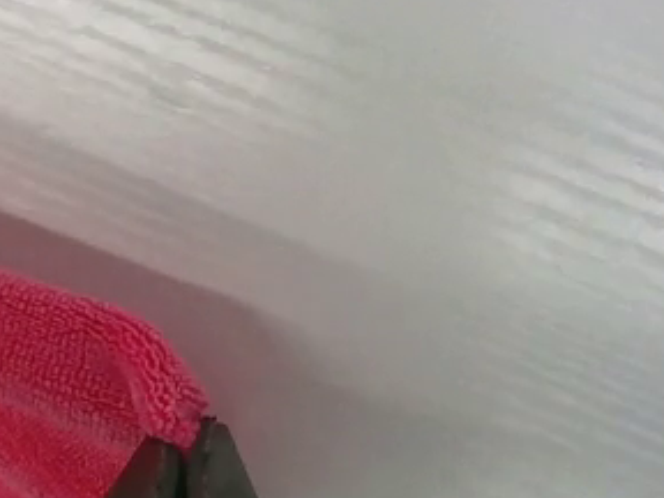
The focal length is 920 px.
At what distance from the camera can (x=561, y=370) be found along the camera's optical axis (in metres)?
0.169

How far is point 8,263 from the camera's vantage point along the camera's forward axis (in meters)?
0.176

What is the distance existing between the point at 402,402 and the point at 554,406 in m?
0.027

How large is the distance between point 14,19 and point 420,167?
8.0 centimetres

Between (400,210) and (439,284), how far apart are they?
0.015 meters

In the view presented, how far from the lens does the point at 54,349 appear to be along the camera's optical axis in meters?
0.146

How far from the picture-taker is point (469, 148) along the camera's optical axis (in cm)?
16.5

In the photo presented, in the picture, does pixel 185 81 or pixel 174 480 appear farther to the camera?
pixel 185 81

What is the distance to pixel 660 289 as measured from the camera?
0.541ft

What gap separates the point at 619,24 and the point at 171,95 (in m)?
0.077

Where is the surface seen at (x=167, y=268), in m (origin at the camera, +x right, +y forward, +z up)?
(-0.032, 0.173, -0.004)

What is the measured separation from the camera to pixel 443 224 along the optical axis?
167 millimetres

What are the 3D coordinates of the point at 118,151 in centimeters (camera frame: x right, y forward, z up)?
(-4.0, 17.1, 1.8)

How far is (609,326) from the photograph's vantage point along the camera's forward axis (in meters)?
0.167

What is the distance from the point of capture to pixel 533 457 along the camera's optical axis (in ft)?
0.564

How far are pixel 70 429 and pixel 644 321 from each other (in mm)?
102

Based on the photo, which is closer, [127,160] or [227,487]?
[227,487]

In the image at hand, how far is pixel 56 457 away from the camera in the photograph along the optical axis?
0.496 ft

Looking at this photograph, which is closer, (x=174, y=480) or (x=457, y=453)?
(x=174, y=480)

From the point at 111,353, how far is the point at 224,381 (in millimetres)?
37

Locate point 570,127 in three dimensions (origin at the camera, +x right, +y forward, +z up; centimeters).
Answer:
(4.0, 16.2, 2.0)
